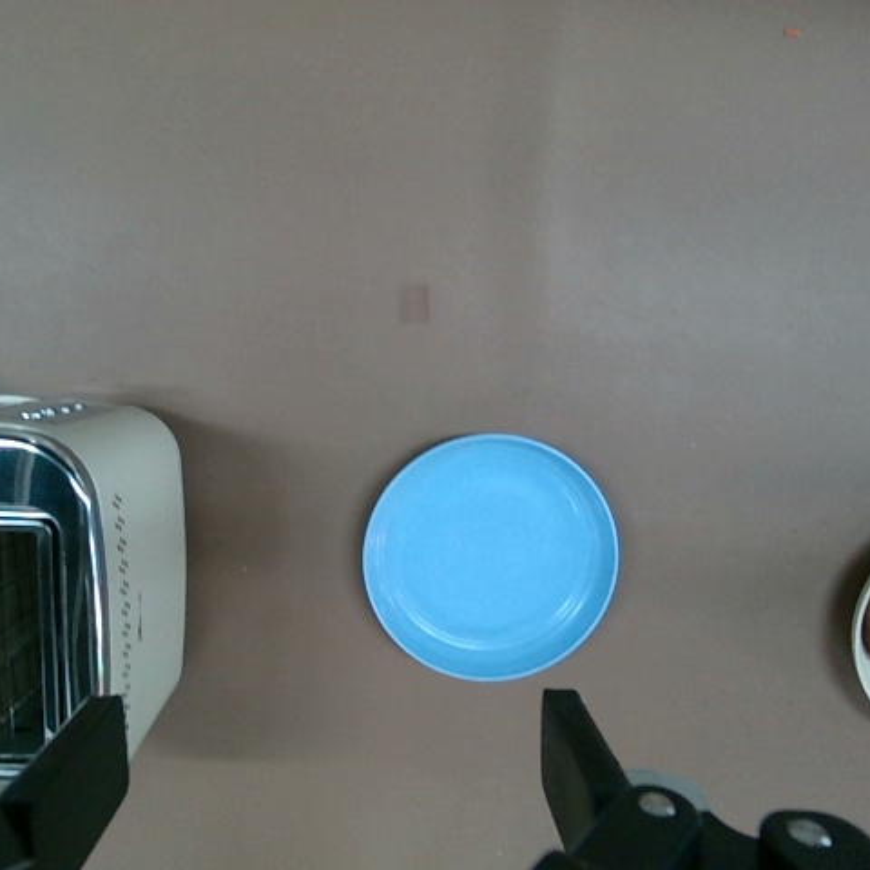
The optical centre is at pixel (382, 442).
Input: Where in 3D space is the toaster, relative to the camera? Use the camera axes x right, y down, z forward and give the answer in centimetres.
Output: -18.1, 3.2, 37.4
